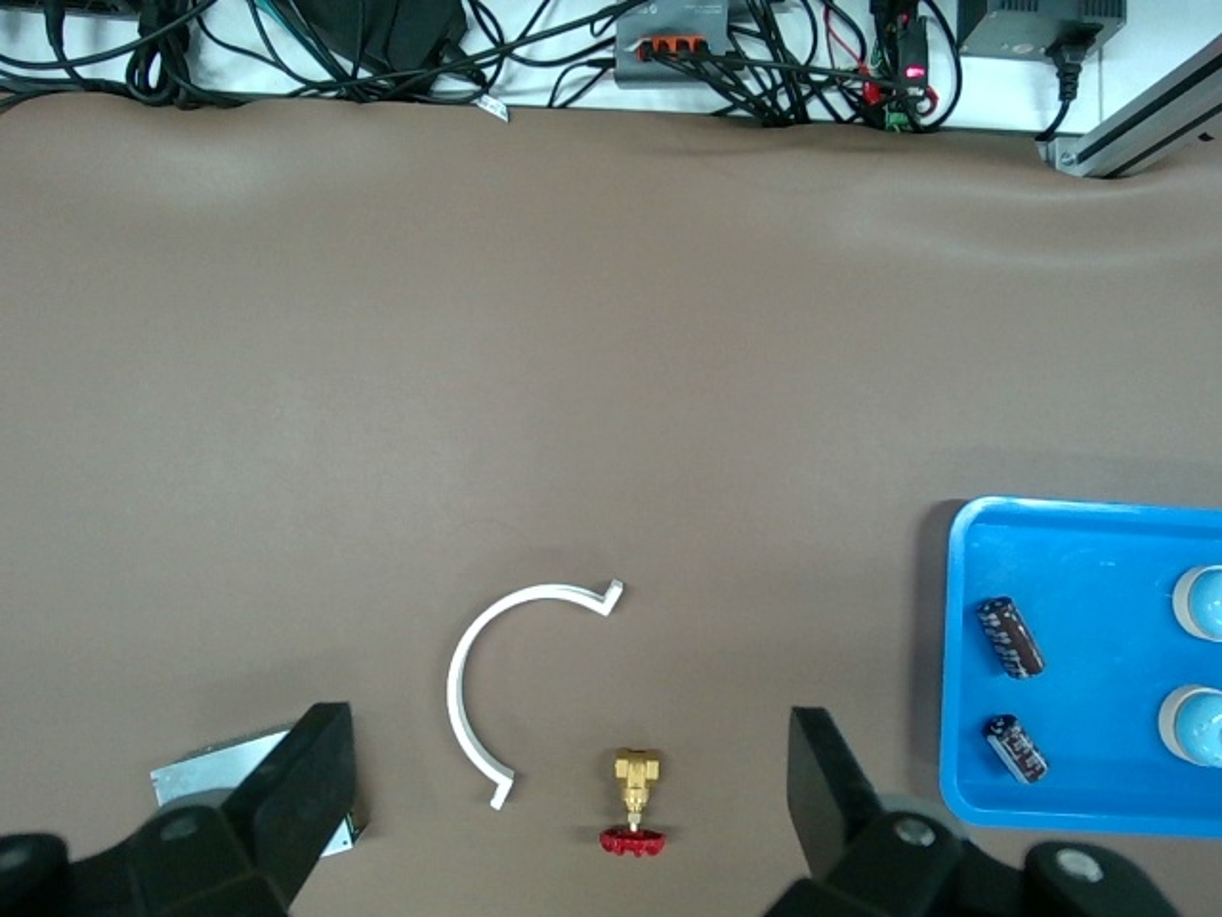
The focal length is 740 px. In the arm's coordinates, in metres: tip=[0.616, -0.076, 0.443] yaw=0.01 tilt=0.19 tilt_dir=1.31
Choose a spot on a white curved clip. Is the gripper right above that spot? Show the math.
White curved clip: pixel (566, 593)
Spot straight below the gripper: (578, 598)
Gap right in the picture ~ -0.010 m
Gap up in the picture ~ 0.004 m
Picture right, in the arm's axes = (cos(yaw), sin(yaw)) = (cos(0.01), sin(0.01)) = (1.000, 0.010)
Picture up, in the arm's axes = (-sin(yaw), cos(yaw)) = (-0.010, 1.000)
Move = gap right * picture right + gap up * picture up = -0.010 * (1.000, 0.010) + 0.004 * (-0.010, 1.000) = (-0.010, 0.004) m
New position = tip + move = (0.616, -0.076) + (-0.010, 0.004) = (0.606, -0.072) m
Distance to move = sqrt((-0.010)**2 + 0.004**2) = 0.011 m
Lined up (within 0.02 m)? 0.011 < 0.02, so yes
